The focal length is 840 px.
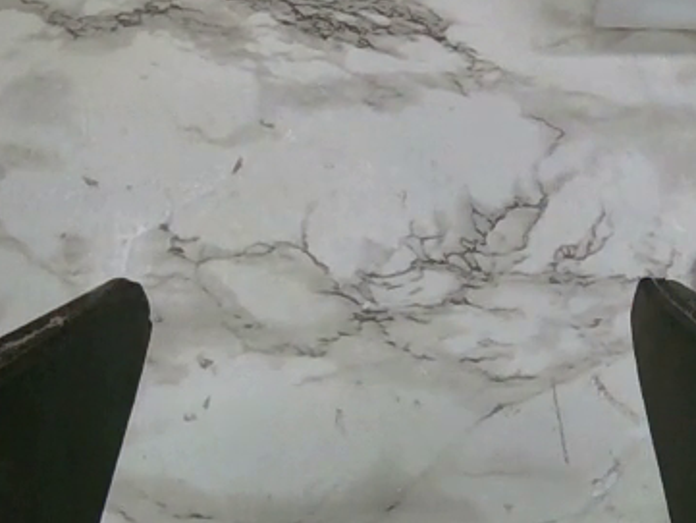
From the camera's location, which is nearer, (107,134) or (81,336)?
(81,336)

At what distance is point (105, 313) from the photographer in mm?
134

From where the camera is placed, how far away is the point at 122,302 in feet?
0.465

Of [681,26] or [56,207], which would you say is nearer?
[681,26]

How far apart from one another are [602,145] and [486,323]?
0.277 ft

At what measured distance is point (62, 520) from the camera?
12.1 centimetres

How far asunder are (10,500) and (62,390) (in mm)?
17

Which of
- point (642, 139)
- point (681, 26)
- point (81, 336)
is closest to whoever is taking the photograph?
point (81, 336)

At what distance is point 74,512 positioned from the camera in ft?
0.410

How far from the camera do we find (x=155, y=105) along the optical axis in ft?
1.077

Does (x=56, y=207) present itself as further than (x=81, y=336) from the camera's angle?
Yes

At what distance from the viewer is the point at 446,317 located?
1.048 feet

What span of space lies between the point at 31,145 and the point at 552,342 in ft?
0.696

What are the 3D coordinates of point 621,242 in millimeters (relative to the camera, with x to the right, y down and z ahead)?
(108, -7, 320)

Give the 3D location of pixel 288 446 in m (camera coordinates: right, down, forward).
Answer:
(-0.021, 0.068, 0.318)

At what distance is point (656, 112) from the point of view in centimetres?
32.3

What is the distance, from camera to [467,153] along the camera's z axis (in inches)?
12.74

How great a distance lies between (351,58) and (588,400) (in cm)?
16.1

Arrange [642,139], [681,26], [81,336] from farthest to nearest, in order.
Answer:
[642,139] → [681,26] → [81,336]

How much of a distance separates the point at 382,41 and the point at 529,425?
0.159m

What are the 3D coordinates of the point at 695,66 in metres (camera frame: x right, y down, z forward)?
(0.142, -0.079, 0.324)

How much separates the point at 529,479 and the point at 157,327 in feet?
0.492

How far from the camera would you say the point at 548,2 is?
1.073 feet
